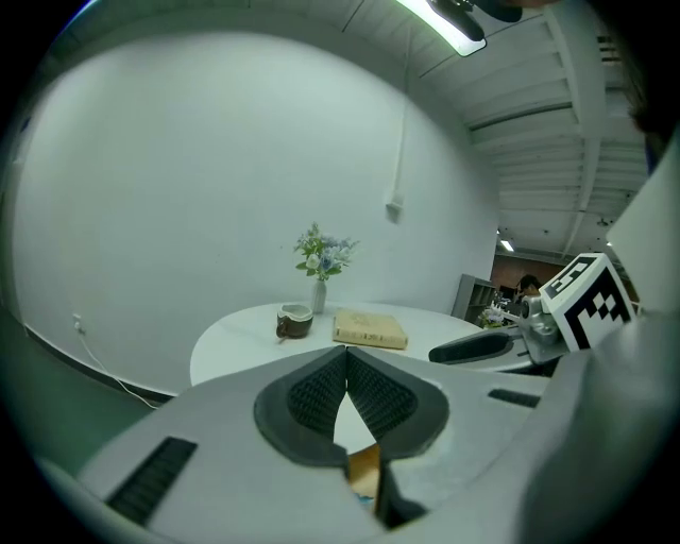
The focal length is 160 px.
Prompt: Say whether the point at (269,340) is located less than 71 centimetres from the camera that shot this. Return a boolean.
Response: True

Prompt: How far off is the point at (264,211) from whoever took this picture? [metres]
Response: The point at (264,211) sits about 0.60 metres away.

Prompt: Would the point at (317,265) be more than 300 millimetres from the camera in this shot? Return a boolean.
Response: True

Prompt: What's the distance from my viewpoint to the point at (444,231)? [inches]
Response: About 43 inches from the camera.

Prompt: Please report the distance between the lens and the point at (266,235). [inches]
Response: Roughly 24 inches from the viewpoint.

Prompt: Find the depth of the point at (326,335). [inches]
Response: Estimated at 18 inches.

